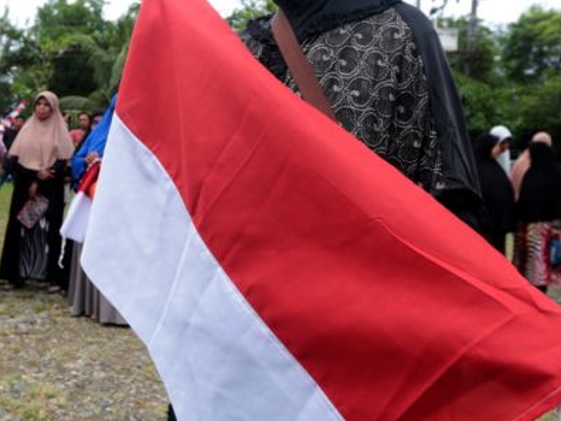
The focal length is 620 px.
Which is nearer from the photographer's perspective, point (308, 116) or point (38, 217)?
point (308, 116)

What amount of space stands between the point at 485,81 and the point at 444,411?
3341 centimetres

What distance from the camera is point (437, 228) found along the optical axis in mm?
1220

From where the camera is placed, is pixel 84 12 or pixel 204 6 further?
pixel 84 12

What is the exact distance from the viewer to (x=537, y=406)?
1109 mm

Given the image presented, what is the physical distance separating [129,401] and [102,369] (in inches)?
26.3

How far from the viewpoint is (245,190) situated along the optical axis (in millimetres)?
1303

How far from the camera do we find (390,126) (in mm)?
1534

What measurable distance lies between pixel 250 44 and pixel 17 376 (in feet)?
11.4

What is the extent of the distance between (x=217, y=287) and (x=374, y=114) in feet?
1.87

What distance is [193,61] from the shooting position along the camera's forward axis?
4.75 feet

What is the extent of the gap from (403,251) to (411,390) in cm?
25

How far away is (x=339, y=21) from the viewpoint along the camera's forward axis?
5.25 ft

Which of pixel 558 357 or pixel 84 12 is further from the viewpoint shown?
pixel 84 12

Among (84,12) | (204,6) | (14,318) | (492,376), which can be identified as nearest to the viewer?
(492,376)

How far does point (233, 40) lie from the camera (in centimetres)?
148

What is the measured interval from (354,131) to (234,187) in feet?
1.22

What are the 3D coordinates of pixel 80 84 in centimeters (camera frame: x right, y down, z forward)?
(-852, -536, 2590)

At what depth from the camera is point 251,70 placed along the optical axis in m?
1.37

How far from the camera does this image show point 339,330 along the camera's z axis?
4.00 ft

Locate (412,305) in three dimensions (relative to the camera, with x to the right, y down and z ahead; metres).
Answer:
(0.24, 0.17, 1.18)

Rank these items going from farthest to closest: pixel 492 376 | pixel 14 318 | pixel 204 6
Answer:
1. pixel 14 318
2. pixel 204 6
3. pixel 492 376

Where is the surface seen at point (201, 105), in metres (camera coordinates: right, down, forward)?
(-0.18, -0.24, 1.40)
